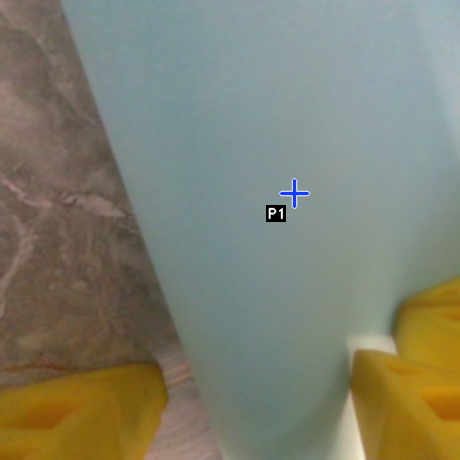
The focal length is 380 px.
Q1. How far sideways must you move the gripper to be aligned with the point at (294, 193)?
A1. 0.4 in to the right

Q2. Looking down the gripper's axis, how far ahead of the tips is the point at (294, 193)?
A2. 0.4 in

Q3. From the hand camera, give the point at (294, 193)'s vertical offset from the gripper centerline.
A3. 1.7 in up

